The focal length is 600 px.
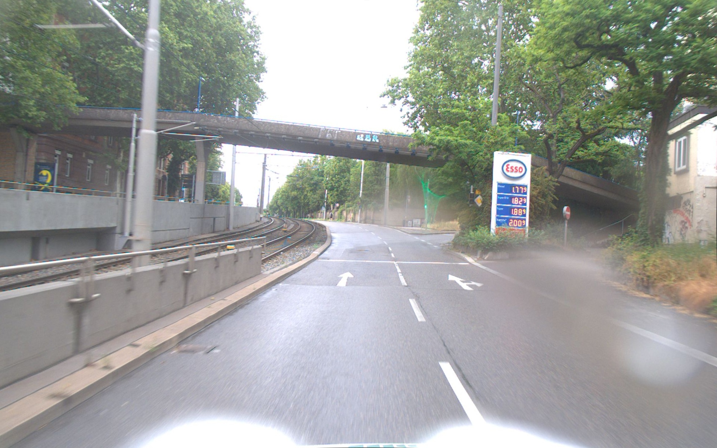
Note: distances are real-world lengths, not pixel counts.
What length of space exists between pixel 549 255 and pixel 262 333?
73.8 feet

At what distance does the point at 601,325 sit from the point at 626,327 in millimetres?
417

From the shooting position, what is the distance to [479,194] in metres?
29.7

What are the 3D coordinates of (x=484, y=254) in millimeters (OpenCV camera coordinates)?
(5237, 1417, 26334)

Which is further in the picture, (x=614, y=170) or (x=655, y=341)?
(x=614, y=170)

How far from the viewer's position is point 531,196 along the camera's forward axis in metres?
30.5

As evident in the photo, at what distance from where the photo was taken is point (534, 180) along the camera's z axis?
3177cm

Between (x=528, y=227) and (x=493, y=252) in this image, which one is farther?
(x=528, y=227)

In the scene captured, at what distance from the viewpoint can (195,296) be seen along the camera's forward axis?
9.83 metres

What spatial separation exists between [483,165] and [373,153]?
32.9ft

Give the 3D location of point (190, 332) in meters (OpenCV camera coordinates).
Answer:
(-2.26, 1.39, 7.85)

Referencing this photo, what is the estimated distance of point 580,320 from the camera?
34.0 feet

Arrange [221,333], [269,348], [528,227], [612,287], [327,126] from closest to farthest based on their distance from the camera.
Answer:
[269,348] → [221,333] → [612,287] → [528,227] → [327,126]

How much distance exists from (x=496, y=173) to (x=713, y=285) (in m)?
17.4

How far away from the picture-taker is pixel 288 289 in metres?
13.6

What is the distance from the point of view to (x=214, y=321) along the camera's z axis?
9108 mm

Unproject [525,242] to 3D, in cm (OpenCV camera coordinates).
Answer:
(740, 96, 2766)

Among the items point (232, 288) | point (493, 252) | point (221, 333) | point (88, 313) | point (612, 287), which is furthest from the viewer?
point (493, 252)

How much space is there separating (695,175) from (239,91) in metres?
39.6

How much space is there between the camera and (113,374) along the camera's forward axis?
562 cm

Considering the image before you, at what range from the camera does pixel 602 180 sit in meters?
41.0

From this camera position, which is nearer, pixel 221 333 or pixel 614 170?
pixel 221 333

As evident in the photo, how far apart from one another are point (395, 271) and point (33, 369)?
50.3ft
